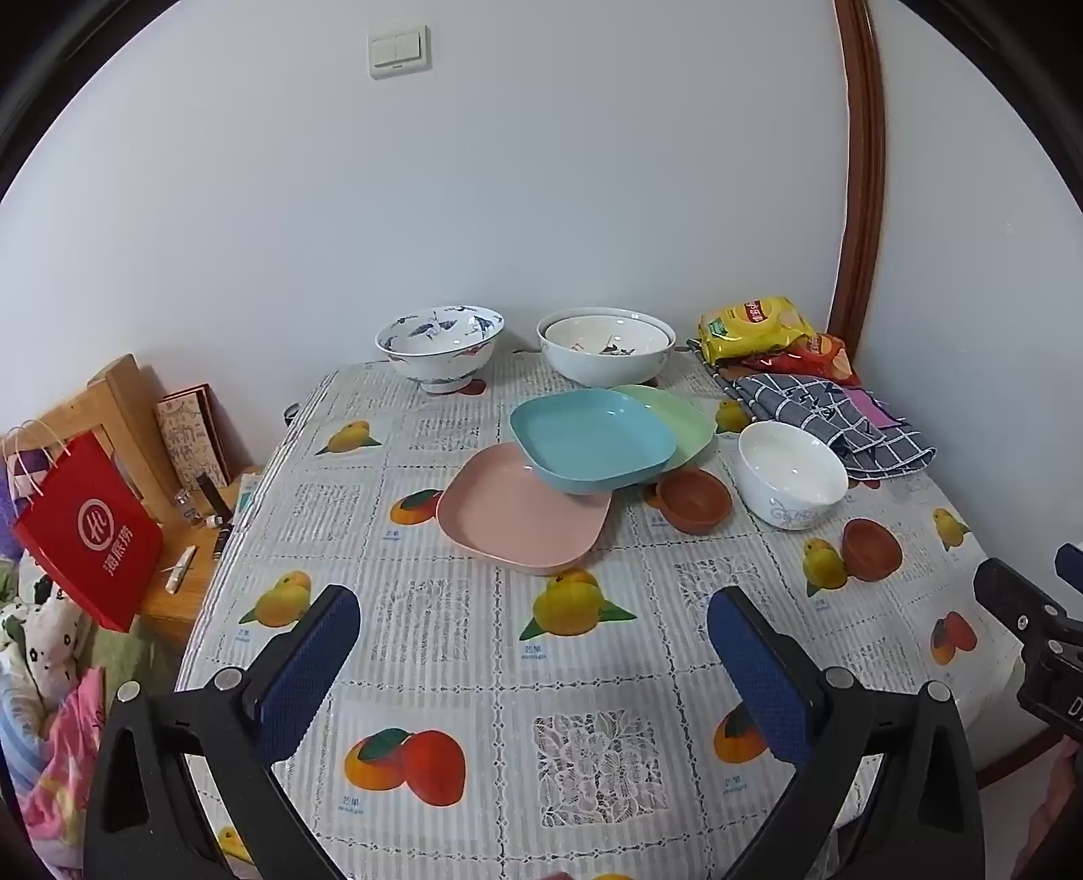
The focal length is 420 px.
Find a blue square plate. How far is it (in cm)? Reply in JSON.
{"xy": [588, 441], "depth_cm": 40.1}
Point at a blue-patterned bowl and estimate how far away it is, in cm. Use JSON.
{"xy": [430, 337], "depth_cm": 60.5}
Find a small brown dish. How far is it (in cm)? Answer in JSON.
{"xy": [870, 548], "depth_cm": 30.5}
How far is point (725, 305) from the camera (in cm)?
64.3
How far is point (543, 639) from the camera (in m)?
0.284
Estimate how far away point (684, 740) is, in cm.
21.7
